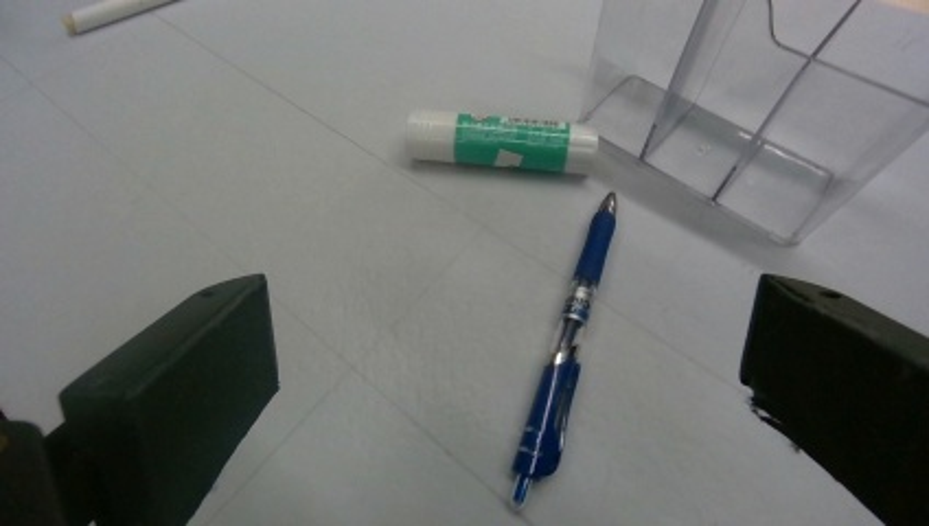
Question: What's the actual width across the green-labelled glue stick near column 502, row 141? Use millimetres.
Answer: Approximately 25 millimetres.

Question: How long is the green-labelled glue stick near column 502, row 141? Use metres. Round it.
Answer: Approximately 0.09 metres.

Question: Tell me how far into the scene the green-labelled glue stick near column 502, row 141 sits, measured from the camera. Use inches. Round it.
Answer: Approximately 9 inches.

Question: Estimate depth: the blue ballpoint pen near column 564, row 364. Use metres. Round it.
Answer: Approximately 0.19 metres.

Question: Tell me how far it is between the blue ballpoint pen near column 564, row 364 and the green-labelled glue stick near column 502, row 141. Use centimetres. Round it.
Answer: Approximately 11 centimetres.

